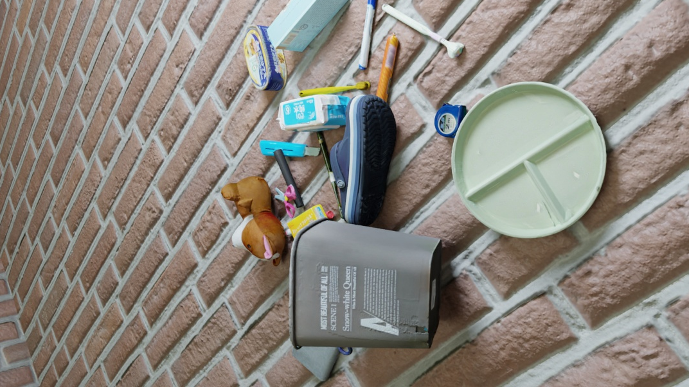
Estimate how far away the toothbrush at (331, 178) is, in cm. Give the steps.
Opposite edges: (319, 131), (342, 218)
True size across the view ≈ 18.1 cm
Apparent size = sqrt((342 - 319)^2 + (218 - 131)^2) = 90 px
Focal length ≈ 590 px
Distance from the camera = focal length * true size / apparent size = 590 * 18.1 / 90 = 118.7 cm
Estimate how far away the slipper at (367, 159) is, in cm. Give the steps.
Opposite edges: (373, 94), (348, 222)
True size across the view ≈ 23.4 cm
Apparent size = sqrt((373 - 348)^2 + (222 - 94)^2) = 130 px
Distance from the camera = focal length * true size / apparent size = 590 * 23.4 / 130 = 106.2 cm
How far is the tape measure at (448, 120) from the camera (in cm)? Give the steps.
Opposite edges: (460, 104), (443, 136)
True size across the view ≈ 5.9 cm
Apparent size = sqrt((460 - 443)^2 + (136 - 104)^2) = 36 px
Distance from the camera = focal length * true size / apparent size = 590 * 5.9 / 36 = 96.7 cm
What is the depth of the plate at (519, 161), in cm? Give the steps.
Opposite edges: (528, 82), (528, 238)
True size across the view ≈ 23.1 cm
Apparent size = 238 - 82 = 156 px
Distance from the camera = focal length * true size / apparent size = 590 * 23.1 / 156 = 87.4 cm
